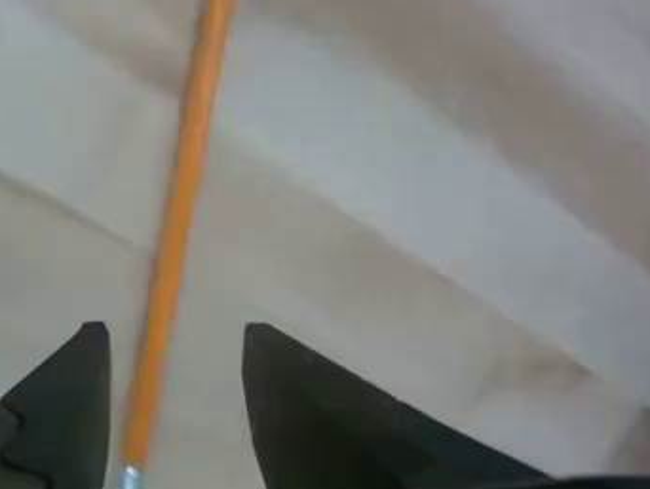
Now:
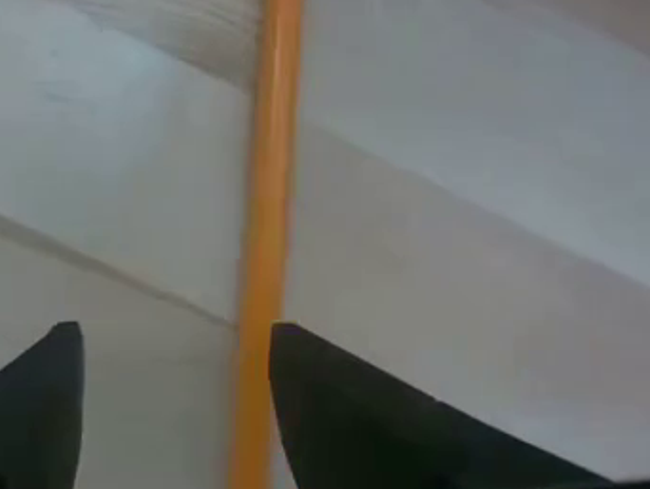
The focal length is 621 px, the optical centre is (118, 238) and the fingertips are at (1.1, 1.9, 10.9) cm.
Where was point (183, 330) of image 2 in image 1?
[120, 261]
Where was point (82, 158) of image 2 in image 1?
[58, 136]
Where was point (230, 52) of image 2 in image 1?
[167, 70]
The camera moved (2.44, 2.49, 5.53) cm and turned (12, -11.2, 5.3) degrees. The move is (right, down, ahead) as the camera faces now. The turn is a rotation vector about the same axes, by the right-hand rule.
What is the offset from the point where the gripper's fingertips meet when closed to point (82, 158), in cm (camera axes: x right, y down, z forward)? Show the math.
In image 1: (58, 136)
Lens distortion: small
Without the rotation = (58, 136) rotated by (-12, 11.2, -5.3) degrees = (177, 268)
Parallax in y = 268 − 158 = 110 px
Pixels from centre = 268 − 238 = 30 px
Depth = (focal length × move down − pixels from centre × move ahead) ÷ parallax = (621 × 2.49 − 30 × 5.53) ÷ 110 = (1546.29 − 165.9) ÷ 110 = 1380.39 ÷ 110 = 12.5 cm
Right of the camera = (x − centre x) × depth ÷ focal length = (82 − 118) × 12.5 ÷ 621 = -0.7 cm
Down from the camera = (y − centre y) × depth ÷ focal length = (158 − 238) × 12.5 ÷ 621 = -1.6 cm
Offset = (right, down, depth) − fingertips = (-0.7, -1.6, 12.5) − (1.1, 1.9, 10.9) = (-1.8, -3.5, 1.6) cm
Is that point where the fingertips would close? no
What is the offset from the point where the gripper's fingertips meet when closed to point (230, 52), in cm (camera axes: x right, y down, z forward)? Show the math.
In image 1: (167, 70)
Lens distortion: small
Without the rotation = (167, 70) rotated by (-12, 11.2, -5.3) degrees = (279, 192)
Parallax in y = 192 − 52 = 140 px
Pixels from centre = 192 − 238 = -46 px
Depth = (focal length × move down − pixels from centre × move ahead) ÷ parallax = (621 × 2.49 − (-46) × 5.53) ÷ 140 = (1546.29 − (-254.38)) ÷ 140 = 1800.67 ÷ 140 = 12.9 cm
Right of the camera = (x − centre x) × depth ÷ focal length = (230 − 118) × 12.9 ÷ 621 = 2.3 cm
Down from the camera = (y − centre y) × depth ÷ focal length = (52 − 238) × 12.9 ÷ 621 = -3.9 cm
Offset = (right, down, depth) − fingertips = (2.3, -3.9, 12.9) − (1.1, 1.9, 10.9) = (1.2, -5.8, 2.0) cm
Is that point where the fingertips would close? no
